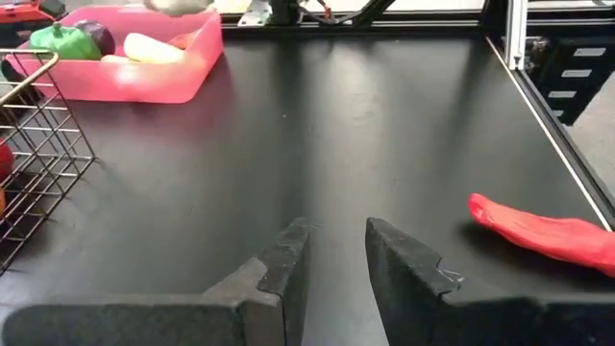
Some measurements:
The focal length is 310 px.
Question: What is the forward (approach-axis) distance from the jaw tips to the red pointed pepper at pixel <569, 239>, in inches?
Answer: 4.3 in.

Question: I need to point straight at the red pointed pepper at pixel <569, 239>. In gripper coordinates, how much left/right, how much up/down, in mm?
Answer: Right by 189 mm, then down by 72 mm.

